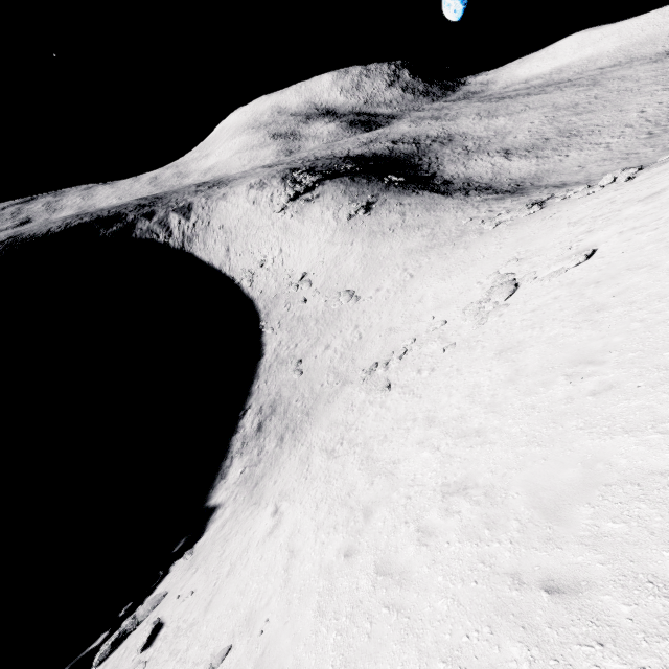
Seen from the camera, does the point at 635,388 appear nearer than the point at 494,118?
Yes

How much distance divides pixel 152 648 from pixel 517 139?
80961 millimetres

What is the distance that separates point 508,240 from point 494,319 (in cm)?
1199

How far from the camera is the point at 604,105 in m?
61.0

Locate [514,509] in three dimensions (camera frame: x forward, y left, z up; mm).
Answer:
(5730, -3089, -3000)

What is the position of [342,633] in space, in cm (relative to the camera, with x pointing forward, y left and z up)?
(619, -15, -554)

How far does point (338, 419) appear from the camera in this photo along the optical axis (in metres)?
19.3

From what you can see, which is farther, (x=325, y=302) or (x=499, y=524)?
(x=325, y=302)

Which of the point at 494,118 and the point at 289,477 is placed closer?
the point at 289,477

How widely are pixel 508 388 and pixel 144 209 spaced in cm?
7299

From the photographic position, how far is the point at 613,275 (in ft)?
33.7

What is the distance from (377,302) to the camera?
3206 cm

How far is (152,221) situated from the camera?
59781 mm

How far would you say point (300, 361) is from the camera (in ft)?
104

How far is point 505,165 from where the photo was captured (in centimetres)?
5397

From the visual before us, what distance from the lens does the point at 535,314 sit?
477 inches

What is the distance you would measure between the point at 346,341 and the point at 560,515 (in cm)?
2515

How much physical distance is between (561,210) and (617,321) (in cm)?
1787

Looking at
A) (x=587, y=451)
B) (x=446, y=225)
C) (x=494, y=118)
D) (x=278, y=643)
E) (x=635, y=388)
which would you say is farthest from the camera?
(x=494, y=118)

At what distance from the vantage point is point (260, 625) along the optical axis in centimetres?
855

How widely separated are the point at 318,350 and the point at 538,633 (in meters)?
28.1

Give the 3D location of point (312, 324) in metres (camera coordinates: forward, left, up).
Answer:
(36.97, 2.48, 1.10)

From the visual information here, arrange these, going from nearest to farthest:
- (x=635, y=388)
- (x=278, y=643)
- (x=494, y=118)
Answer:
(x=635, y=388) → (x=278, y=643) → (x=494, y=118)
